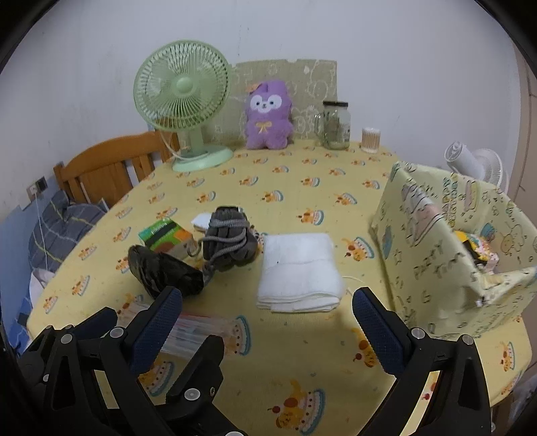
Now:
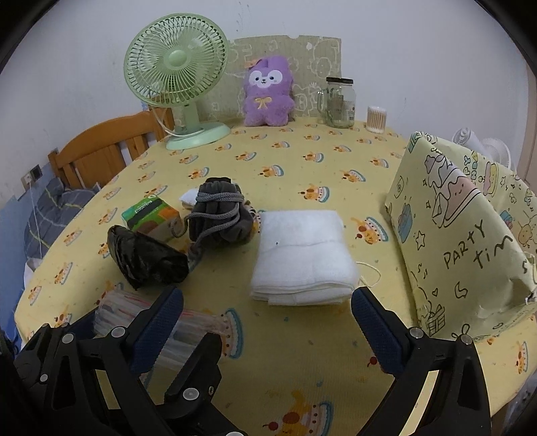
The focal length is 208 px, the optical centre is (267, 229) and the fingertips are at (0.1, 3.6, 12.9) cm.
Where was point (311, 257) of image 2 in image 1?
[306, 273]
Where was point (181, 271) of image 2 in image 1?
[197, 285]
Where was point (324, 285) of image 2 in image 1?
[316, 295]
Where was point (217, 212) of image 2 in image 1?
[227, 236]
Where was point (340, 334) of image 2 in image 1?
[329, 334]
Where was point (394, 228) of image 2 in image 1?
[379, 246]
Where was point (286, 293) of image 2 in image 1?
[285, 302]
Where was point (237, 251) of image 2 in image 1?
[244, 268]
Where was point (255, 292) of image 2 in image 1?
[260, 302]
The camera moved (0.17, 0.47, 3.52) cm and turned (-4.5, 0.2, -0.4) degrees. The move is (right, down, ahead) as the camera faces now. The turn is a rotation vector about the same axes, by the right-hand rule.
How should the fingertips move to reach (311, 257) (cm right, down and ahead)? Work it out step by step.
Same point in image 1: (306, 273)
Lens distortion: small
Without the rotation = (306, 273) rotated by (4.5, -0.2, 0.4) degrees = (304, 256)
Shift in x = 304 - 311 = -7 px, too small to triangulate
Depth ≈ 13.7 cm
Right of the camera = (x - centre x) * depth / focal length = (311 - 267) * 13.7 / 208 = 2.9 cm
Down from the camera = (y - centre y) * depth / focal length = (257 - 229) * 13.7 / 208 = 1.8 cm
From the fingertips = (right, down, depth) - fingertips = (2.9, 1.8, 13.7) - (0.1, 3.6, 12.9) = (2.8, -1.8, 0.8) cm
Would the fingertips close on that exact spot? maybe
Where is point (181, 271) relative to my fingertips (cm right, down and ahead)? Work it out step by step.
Same point in image 1: (197, 285)
Lens distortion: too large to triangulate
Depth ≈ 15.1 cm
Right of the camera ≈ -6.8 cm
Down from the camera ≈ 3.3 cm
From the fingertips = (right, down, depth) - fingertips = (-6.8, 3.3, 15.1) - (0.1, 3.6, 12.9) = (-6.9, -0.3, 2.2) cm
Would the fingertips close on that exact spot? no
